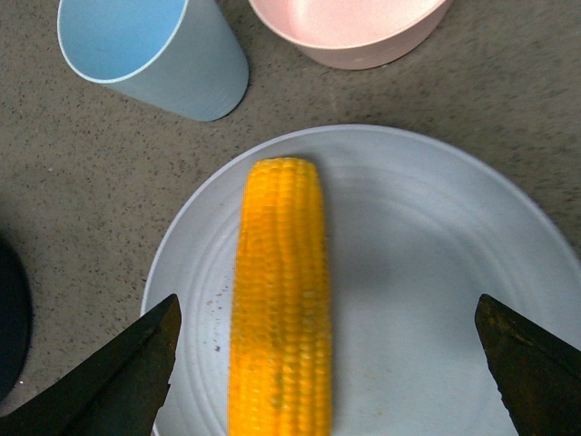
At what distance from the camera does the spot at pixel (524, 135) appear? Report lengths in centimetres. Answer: 17.7 centimetres
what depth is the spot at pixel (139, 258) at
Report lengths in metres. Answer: 0.245 metres
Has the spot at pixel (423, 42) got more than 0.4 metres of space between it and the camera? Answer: no
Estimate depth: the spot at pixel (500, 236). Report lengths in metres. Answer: 0.162 metres
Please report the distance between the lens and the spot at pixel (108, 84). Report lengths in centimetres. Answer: 16.2 centimetres
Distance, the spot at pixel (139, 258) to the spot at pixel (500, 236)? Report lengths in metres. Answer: 0.215 metres
